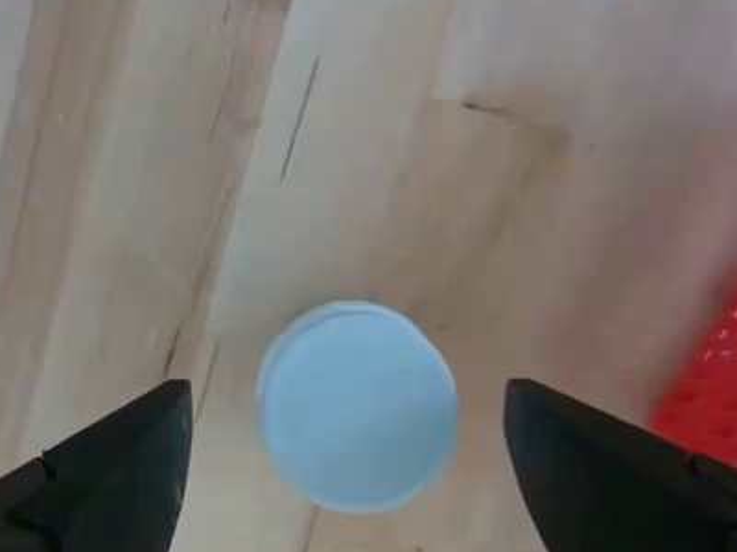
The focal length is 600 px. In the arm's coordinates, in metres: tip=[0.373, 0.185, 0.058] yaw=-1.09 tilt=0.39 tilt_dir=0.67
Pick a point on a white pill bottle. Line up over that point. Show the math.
White pill bottle: pixel (360, 405)
Spot straight below the gripper: (366, 409)
Offset right in the image ≈ -0.001 m
Offset up in the image ≈ 0.002 m
Image right, in the arm's axes = (cos(yaw), sin(yaw)) = (cos(-1.09), sin(-1.09)) = (0.462, -0.887)
Image up, in the arm's axes = (-sin(yaw), cos(yaw)) = (0.887, 0.462)
Move = offset right * image right + offset up * image up = -0.001 * (0.462, -0.887) + 0.002 * (0.887, 0.462) = (0.001, 0.002) m
Goal = tip + move = (0.373, 0.185) + (0.001, 0.002) = (0.374, 0.187) m
Length of the move = sqrt(0.001^2 + 0.002^2) = 0.002 m
Lined up before moving (within 0.02 m)? 0.002 < 0.02, so yes
